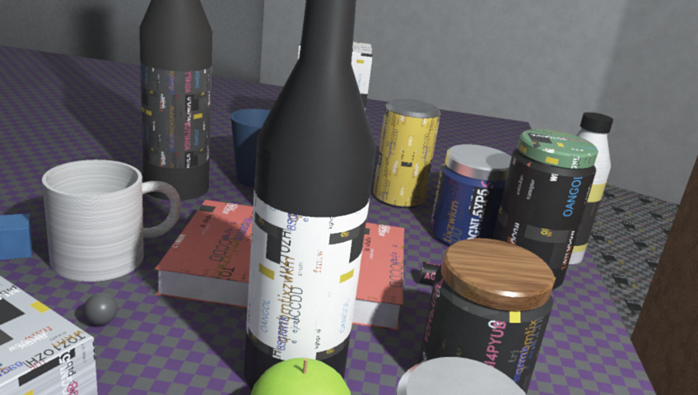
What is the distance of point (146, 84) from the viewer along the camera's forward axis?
26.33 inches

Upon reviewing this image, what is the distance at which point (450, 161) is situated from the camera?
0.666 m

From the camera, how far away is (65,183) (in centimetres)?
57.7

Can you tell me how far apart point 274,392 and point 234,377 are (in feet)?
0.326

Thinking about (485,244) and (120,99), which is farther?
(120,99)

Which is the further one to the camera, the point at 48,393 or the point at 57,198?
the point at 57,198

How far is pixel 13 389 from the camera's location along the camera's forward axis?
33.1 cm

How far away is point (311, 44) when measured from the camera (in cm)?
36.2

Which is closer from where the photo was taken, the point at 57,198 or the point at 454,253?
the point at 454,253

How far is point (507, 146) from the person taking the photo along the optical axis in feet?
3.407

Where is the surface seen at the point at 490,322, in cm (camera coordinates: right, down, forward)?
(9.4, 8.3, 41.6)

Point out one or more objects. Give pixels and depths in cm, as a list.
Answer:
- jar (490, 307): 41.6 cm
- ball (100, 309): 48.6 cm
- can (406, 152): 73.4 cm

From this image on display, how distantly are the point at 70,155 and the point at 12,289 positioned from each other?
0.440 meters

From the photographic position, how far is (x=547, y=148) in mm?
567

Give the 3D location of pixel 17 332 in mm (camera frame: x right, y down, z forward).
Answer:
(-192, 78, 362)

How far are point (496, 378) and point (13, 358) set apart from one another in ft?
0.847

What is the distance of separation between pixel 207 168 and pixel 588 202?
426 millimetres

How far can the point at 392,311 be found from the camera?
53.3 cm
